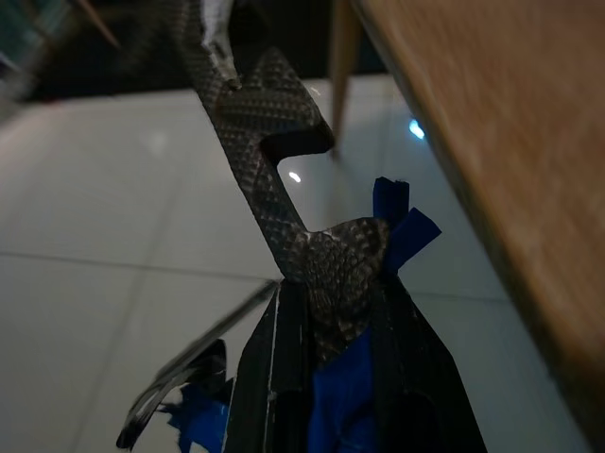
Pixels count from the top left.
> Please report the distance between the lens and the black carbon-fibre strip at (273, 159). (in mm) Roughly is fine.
approx. 128 millimeters
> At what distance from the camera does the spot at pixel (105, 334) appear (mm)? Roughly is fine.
approx. 837 millimeters
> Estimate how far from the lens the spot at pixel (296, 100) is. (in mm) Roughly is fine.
approx. 120 millimeters
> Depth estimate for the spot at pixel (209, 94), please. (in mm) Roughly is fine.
approx. 129 millimeters
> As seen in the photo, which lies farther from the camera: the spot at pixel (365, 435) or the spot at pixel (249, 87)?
the spot at pixel (249, 87)
